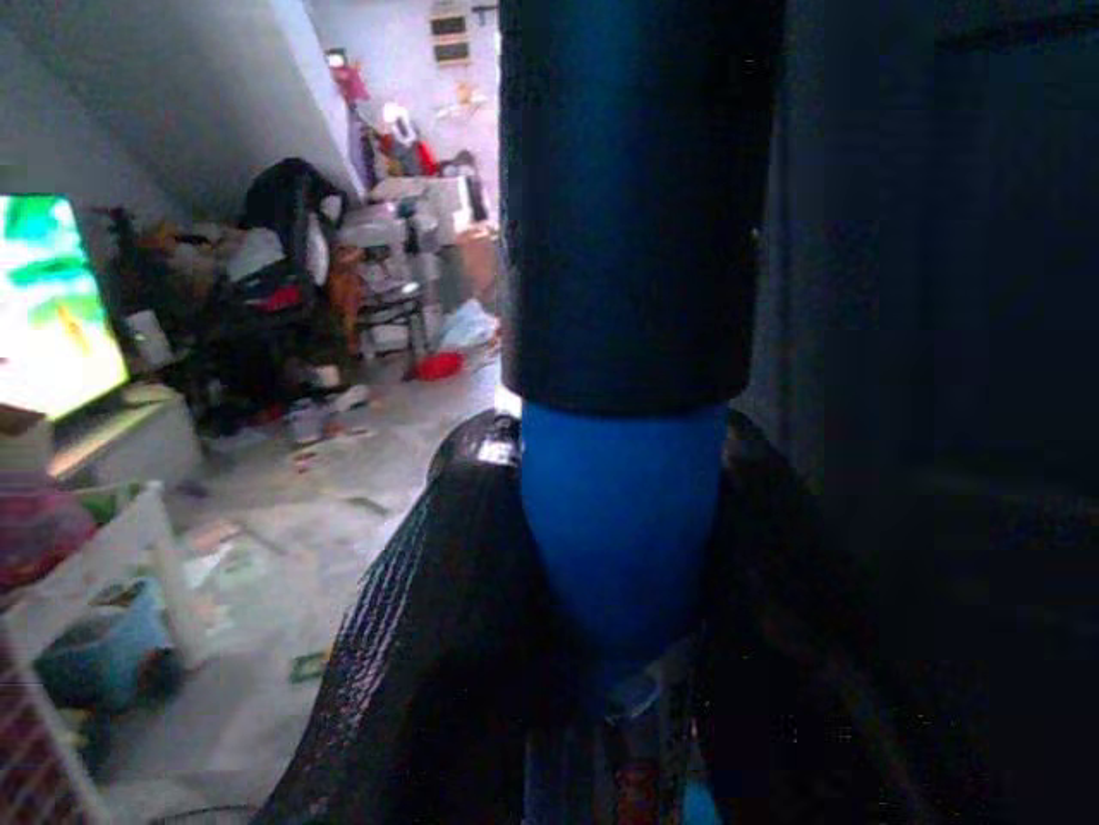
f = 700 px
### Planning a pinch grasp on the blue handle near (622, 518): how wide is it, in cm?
1.6 centimetres

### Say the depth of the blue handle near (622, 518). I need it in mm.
63 millimetres

